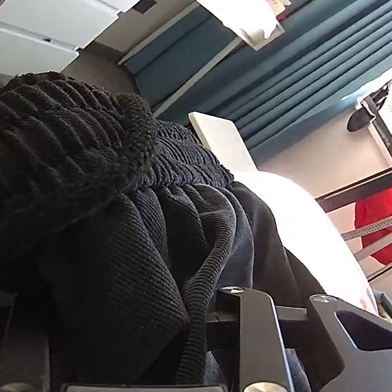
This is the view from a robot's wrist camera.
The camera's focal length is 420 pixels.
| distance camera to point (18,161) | 8 cm |
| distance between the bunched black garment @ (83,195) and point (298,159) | 191 cm |
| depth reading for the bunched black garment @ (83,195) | 8 cm |
